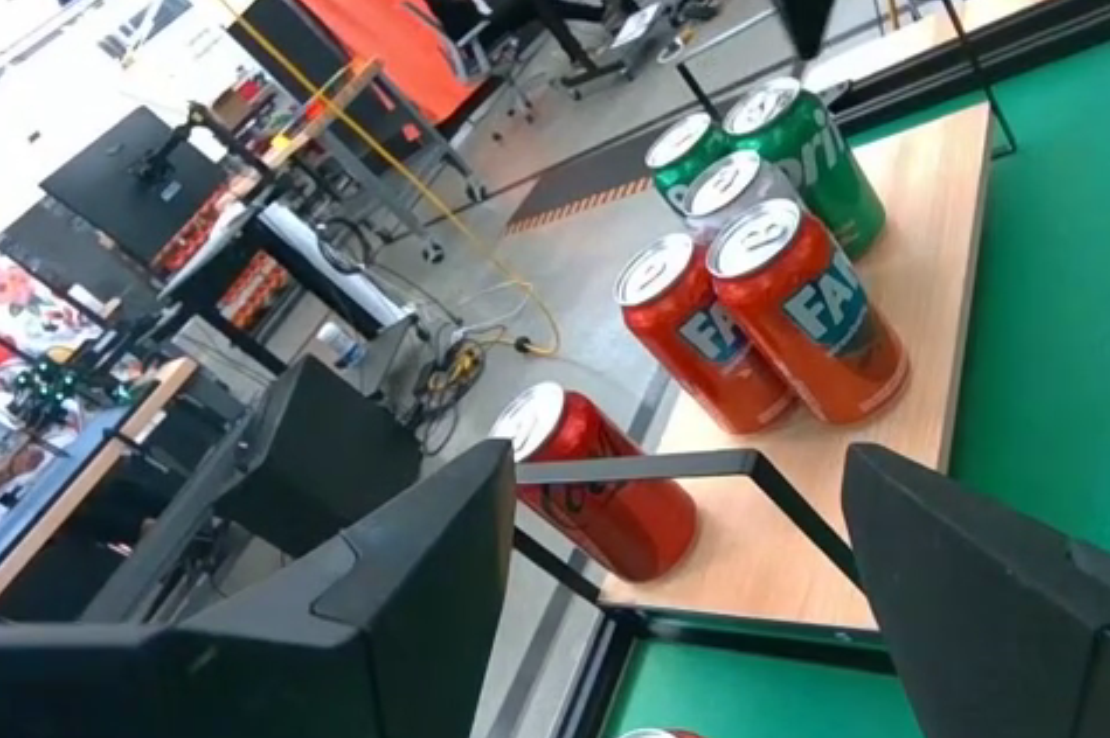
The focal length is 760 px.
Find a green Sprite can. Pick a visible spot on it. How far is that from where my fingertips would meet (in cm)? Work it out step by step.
Where the fingertips would meet: at (682, 473), depth ~ 11.0 cm
Green Sprite can: at (779, 122), depth ~ 46.4 cm
Forward = object depth - fingertip depth = 46.4 - 11.0 = 35.4 cm
Right of the fingertips ~ 9.3 cm
Down from the fingertips ~ -15.3 cm
Distance = sqrt(forward**2 + right**2 + down**2) = sqrt(35.4**2 + 9.3**2 + (-15.3)**2) = 39.7 cm
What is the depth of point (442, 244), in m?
4.409
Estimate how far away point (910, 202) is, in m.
0.525
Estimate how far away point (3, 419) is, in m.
2.629
